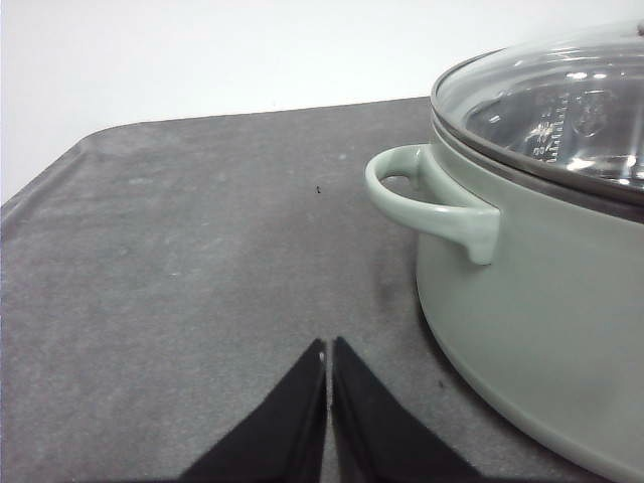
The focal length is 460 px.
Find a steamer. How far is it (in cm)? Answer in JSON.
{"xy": [543, 302], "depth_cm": 16.9}
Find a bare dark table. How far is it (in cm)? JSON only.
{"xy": [180, 262], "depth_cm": 38.6}
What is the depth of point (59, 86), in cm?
69.1
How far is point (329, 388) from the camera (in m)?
0.114
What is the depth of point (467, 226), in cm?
17.3
